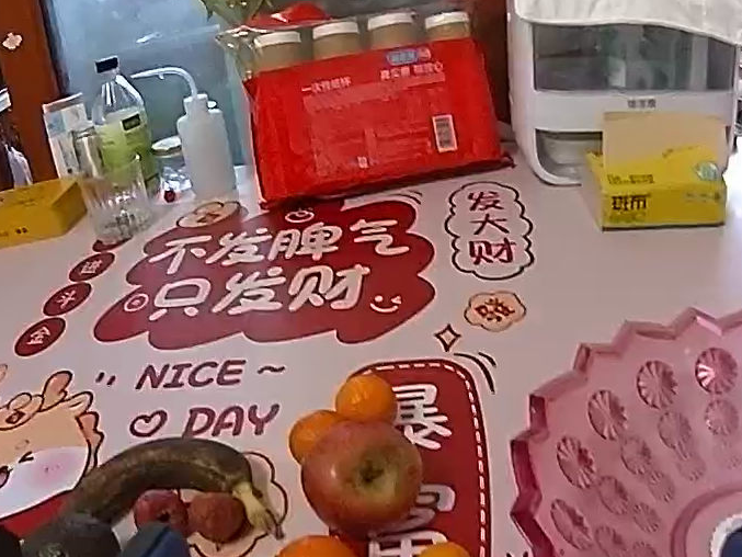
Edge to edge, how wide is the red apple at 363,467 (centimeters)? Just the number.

6.2

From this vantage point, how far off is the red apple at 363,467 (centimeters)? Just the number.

34.4

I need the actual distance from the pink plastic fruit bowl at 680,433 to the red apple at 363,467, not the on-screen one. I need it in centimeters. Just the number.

18.9

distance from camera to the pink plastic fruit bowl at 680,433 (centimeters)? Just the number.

38.7

